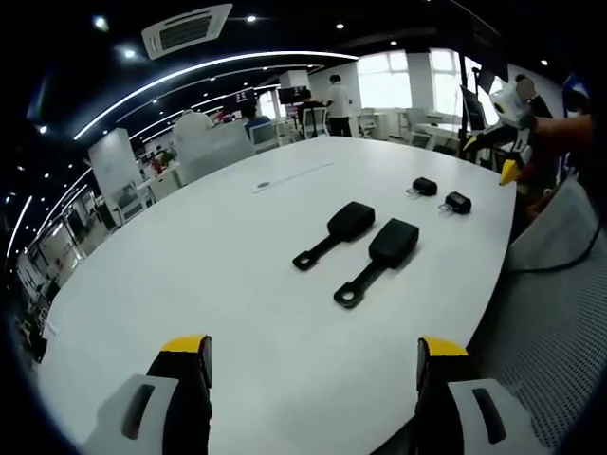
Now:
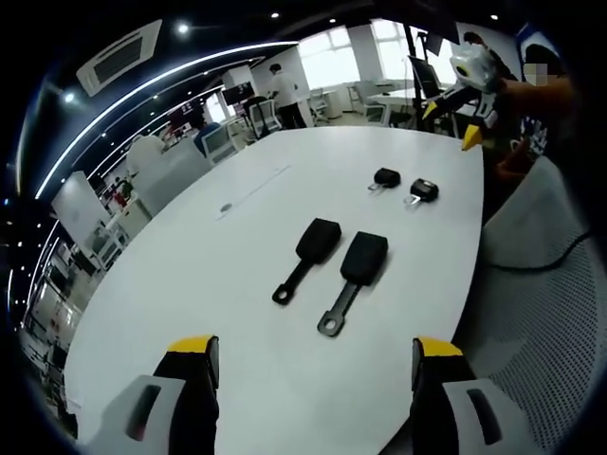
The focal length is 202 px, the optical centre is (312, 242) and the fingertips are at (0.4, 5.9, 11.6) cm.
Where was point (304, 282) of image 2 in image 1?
[329, 254]
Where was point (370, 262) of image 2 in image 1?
[399, 246]
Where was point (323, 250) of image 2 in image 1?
[355, 229]
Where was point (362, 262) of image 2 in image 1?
[392, 244]
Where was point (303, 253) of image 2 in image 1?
[333, 228]
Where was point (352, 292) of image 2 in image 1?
[376, 272]
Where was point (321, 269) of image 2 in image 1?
[349, 247]
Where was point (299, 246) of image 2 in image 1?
[331, 222]
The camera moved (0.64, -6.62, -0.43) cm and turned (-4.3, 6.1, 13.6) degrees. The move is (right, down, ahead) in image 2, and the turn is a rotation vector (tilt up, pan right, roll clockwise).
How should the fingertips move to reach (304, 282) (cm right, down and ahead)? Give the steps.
Match in image 1: (329, 254)
Lens distortion: small
With the camera's turn undone = (329, 254) rotated by (4.3, -6.1, -13.6) degrees = (308, 237)
Parallax in y = 237 - 282 = -45 px
Pixels from centre = 237 - 242 = -5 px
Depth = (focal length * move down - pixels from centre * move ahead) / parallax = (202 * (-6.62) - (-5) * (-0.43)) / (-45) = (-1337.24 - 2.15) / (-45) = -1339.39 / (-45) = 29.8 cm
Right of the camera = (x - centre x) * depth / focal length = (304 - 312) * 29.8 / 202 = -1.2 cm
Down from the camera = (y - centre y) * depth / focal length = (282 - 242) * 29.8 / 202 = 5.9 cm
From the fingertips = (right, down, depth) - fingertips = (-1.2, 5.9, 29.8) - (0.4, 5.9, 11.6) = (-1.6, 0.0, 18.2) cm
Between the fingers? no
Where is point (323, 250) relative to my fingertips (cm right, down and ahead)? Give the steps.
Match in image 1: (355, 229)
Lens distortion: small
With the camera's turn undone = (355, 229) rotated by (4.3, -6.1, -13.6) degrees = (327, 207)
Parallax in y = 207 - 250 = -43 px
Pixels from centre = 207 - 242 = -35 px
Depth = (focal length * move down - pixels from centre * move ahead) / parallax = (202 * (-6.62) - (-35) * (-0.43)) / (-43) = (-1337.24 - 15.05) / (-43) = -1352.29 / (-43) = 31.4 cm
Right of the camera = (x - centre x) * depth / focal length = (323 - 312) * 31.4 / 202 = 1.7 cm
Down from the camera = (y - centre y) * depth / focal length = (250 - 242) * 31.4 / 202 = 1.2 cm
From the fingertips = (right, down, depth) - fingertips = (1.7, 1.2, 31.4) - (0.4, 5.9, 11.6) = (1.3, -4.7, 19.8) cm
Between the fingers? no
